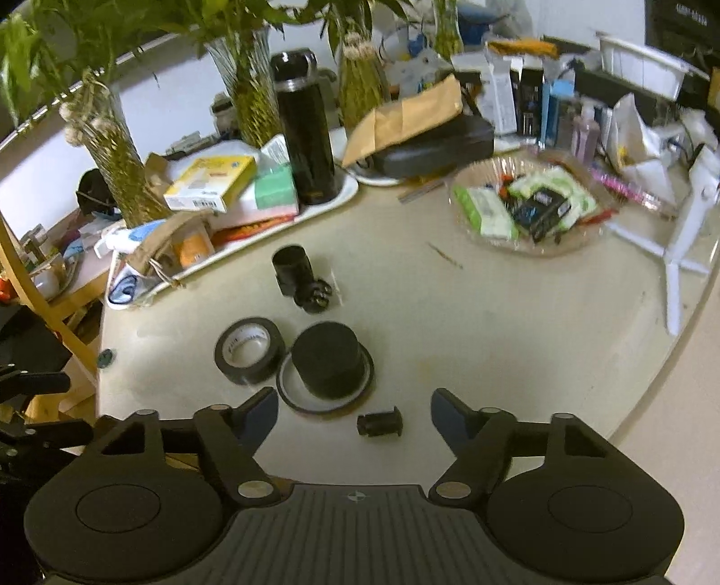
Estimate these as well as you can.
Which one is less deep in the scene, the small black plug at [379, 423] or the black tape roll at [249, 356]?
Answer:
the small black plug
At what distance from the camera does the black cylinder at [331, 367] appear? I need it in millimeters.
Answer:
265 millimeters
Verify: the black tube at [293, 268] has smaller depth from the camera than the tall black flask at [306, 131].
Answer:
yep
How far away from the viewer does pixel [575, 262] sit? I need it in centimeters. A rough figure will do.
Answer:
35 centimeters
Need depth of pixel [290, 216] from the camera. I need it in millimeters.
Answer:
462 millimeters
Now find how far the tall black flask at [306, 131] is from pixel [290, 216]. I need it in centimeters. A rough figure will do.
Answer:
12 centimeters
